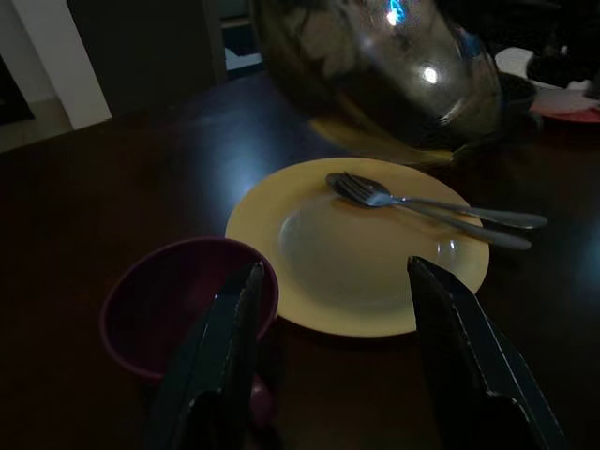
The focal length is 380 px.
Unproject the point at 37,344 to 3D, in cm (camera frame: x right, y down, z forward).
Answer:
(-18.2, 8.3, 26.1)

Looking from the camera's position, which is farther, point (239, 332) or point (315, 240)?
point (315, 240)

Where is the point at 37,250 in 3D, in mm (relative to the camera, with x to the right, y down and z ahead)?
(-233, 24, 334)

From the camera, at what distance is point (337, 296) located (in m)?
0.283

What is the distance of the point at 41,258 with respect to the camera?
0.327m

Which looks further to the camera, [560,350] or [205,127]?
[205,127]

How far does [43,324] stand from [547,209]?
1.420ft

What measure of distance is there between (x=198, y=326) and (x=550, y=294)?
292 mm

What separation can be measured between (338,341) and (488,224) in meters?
0.182

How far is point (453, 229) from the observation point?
12.87 inches

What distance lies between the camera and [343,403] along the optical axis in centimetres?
22.5

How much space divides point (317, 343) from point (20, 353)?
0.657 feet

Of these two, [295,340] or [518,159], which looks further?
[518,159]

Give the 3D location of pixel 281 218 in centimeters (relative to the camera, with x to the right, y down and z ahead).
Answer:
(-2.0, -0.4, 35.1)

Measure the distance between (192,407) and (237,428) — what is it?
0.050 feet

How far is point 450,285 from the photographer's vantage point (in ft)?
0.288

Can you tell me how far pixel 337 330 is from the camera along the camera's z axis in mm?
252

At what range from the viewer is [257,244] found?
319 millimetres

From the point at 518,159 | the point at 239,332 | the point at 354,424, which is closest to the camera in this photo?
the point at 239,332

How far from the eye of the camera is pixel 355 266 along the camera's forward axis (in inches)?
12.10

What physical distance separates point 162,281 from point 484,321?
20.5 cm

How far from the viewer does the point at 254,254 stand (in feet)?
0.765

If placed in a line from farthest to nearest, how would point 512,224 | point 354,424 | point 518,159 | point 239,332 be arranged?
1. point 518,159
2. point 512,224
3. point 354,424
4. point 239,332
